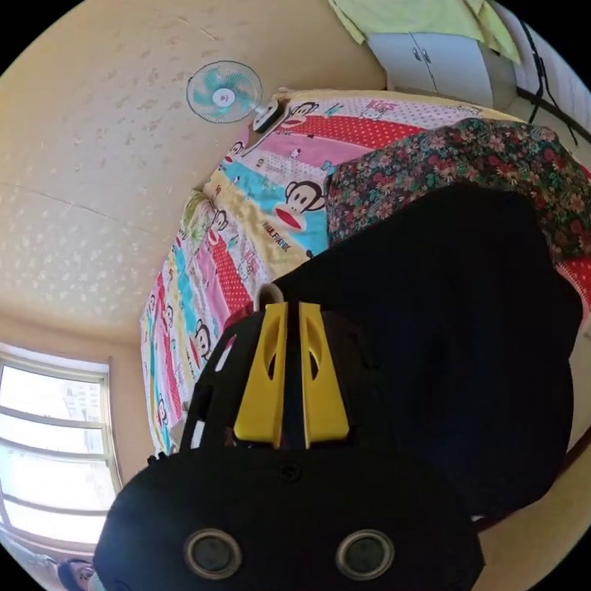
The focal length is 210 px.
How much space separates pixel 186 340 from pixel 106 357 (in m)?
2.292

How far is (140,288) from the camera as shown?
7.113 feet

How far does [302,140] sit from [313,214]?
1.819 feet

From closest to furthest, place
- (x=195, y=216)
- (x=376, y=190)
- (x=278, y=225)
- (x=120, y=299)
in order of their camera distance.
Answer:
(x=376, y=190), (x=278, y=225), (x=195, y=216), (x=120, y=299)

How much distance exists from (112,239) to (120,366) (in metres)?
1.849

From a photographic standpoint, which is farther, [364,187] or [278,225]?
[278,225]

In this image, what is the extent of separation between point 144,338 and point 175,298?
1.134 m

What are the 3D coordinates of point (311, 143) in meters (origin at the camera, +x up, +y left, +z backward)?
(0.770, -0.087, -0.896)

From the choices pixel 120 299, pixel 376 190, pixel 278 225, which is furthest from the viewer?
pixel 120 299

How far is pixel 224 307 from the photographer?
1.037 metres

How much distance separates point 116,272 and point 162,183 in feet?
3.868

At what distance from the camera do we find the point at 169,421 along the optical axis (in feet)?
4.175

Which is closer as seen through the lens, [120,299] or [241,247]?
[241,247]

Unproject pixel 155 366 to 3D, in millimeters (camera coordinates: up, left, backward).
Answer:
(-677, 1379, -1679)

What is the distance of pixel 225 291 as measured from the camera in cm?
106.8

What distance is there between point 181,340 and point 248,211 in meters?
0.998

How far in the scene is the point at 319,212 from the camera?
75.8 centimetres

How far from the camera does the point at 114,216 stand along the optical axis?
1507 mm

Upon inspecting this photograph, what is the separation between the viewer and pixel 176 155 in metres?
1.472

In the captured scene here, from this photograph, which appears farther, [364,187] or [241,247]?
[241,247]

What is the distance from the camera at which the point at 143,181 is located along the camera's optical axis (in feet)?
4.796

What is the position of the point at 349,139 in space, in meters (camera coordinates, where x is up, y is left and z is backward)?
(0.675, -0.234, -0.739)

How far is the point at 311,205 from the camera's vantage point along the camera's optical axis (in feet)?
2.618
